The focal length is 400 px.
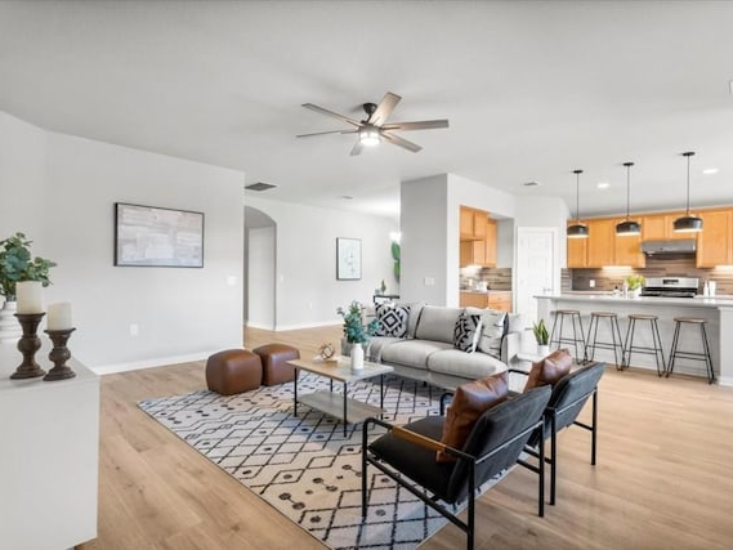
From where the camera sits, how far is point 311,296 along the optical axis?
9056 mm

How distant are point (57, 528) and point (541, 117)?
14.5 ft

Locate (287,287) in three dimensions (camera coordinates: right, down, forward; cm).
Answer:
(-166, 27, 863)

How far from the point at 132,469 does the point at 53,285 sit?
2.93 m

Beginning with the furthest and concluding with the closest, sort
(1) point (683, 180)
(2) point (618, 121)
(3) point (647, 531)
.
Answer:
(1) point (683, 180)
(2) point (618, 121)
(3) point (647, 531)

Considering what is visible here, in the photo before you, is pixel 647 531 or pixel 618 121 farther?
pixel 618 121

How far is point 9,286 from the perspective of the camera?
2348 mm

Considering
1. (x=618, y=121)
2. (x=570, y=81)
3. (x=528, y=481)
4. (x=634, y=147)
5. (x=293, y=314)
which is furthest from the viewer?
(x=293, y=314)

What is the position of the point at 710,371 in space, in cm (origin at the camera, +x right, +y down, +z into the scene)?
(411, 115, 462)

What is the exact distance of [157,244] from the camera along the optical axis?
17.4 ft

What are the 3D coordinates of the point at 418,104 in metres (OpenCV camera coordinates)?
(0.46, -1.50, 3.53)

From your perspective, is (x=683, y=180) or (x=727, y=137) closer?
(x=727, y=137)

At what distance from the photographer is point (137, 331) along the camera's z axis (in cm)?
519

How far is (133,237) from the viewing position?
5.10 m

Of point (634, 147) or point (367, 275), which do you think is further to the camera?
point (367, 275)

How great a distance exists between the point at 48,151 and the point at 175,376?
2841 millimetres

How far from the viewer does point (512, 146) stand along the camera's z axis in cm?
468

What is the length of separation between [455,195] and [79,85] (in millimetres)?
4659

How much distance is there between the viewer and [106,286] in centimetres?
495

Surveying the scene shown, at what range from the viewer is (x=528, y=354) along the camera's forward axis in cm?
406

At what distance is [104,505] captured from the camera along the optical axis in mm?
2233

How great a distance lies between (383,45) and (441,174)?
354cm

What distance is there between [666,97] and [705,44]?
849mm
